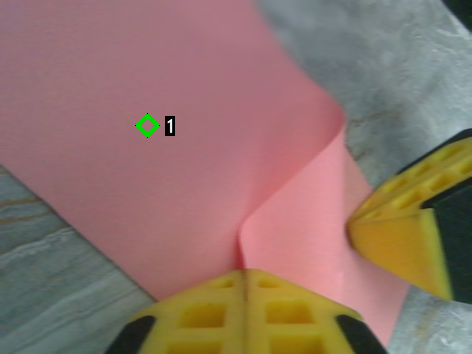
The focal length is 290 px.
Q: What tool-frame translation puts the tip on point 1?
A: left by 2.8 centimeters, up by 4.9 centimeters, forward by 1.4 centimeters
